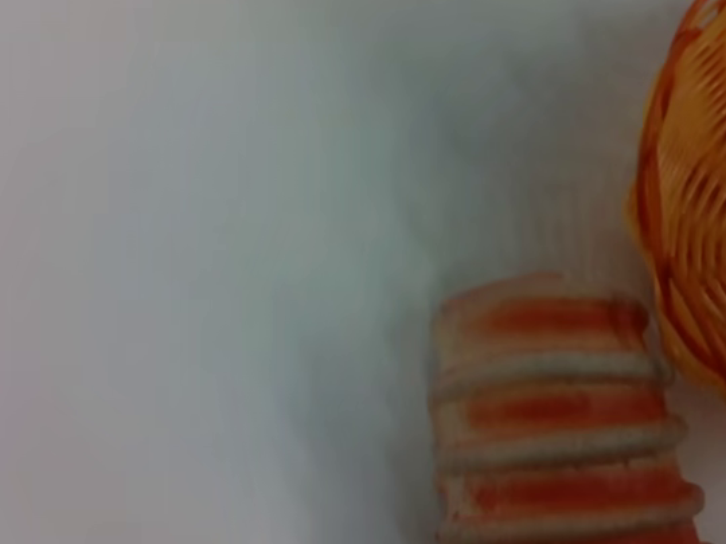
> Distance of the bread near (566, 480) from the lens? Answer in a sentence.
That's 17.1 cm.
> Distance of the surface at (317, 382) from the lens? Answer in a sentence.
That's 20.7 cm.
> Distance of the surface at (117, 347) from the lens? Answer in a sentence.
That's 20.2 cm.
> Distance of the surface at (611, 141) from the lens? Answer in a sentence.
That's 24.7 cm.
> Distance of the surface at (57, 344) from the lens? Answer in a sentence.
That's 20.0 cm.
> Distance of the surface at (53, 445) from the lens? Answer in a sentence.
That's 19.2 cm.
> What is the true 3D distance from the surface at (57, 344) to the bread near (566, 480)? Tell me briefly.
About 12.3 cm apart.
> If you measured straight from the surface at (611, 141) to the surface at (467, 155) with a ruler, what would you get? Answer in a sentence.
It comes to 4.6 cm.
